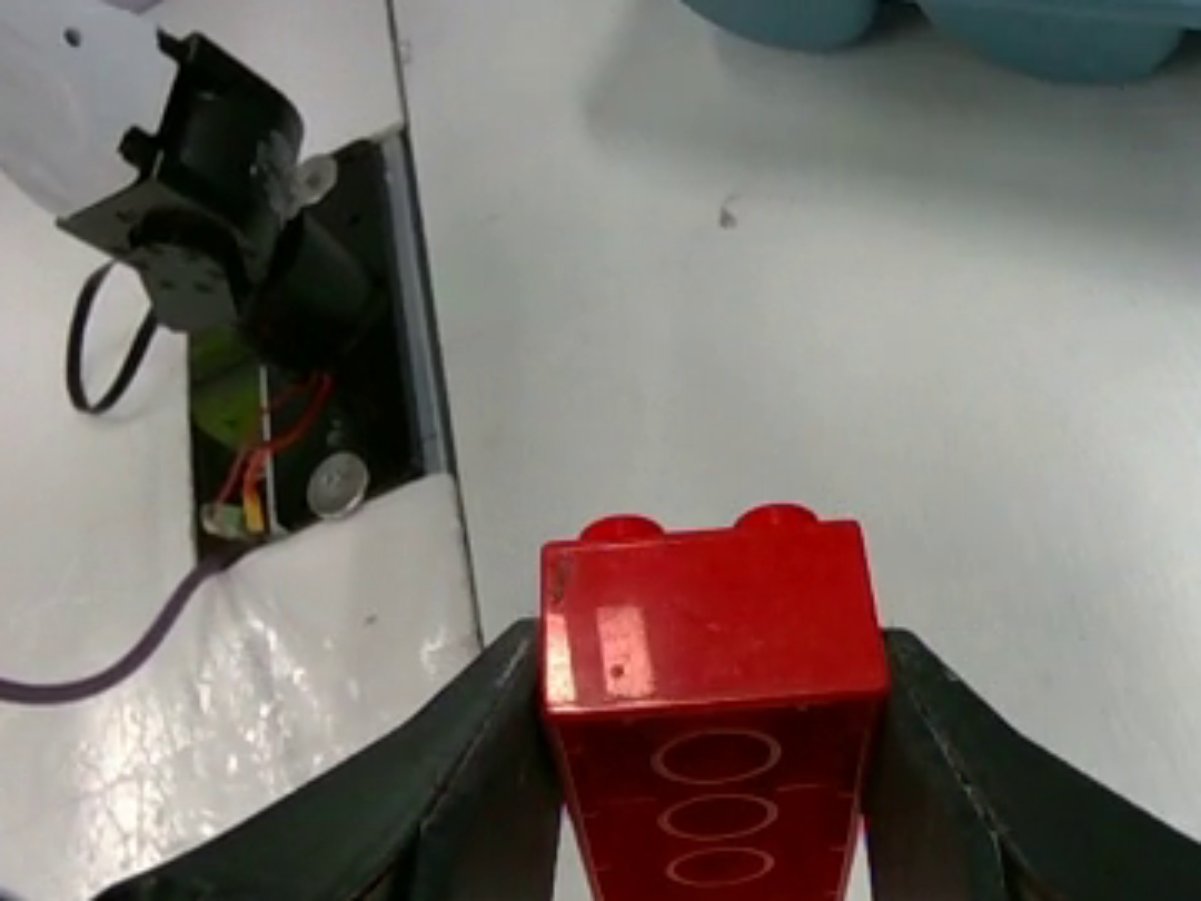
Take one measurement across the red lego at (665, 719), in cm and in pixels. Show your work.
True size ≈ 3.1 cm
Edges: (548, 729), (881, 701)
Size in the image = √((881 - 548)² + (729 - 701)²) = 334 px
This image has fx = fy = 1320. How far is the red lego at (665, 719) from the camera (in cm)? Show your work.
Depth = focal length · true size / size in the image = 1320 · 3.1 / 334 = 12.3 cm
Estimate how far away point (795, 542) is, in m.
0.13
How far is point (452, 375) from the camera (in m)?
0.56
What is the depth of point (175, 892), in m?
0.07
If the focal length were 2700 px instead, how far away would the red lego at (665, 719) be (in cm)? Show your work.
Depth = focal length · true size / size in the image = 2700 · 3.1 / 334 = 25.1 cm
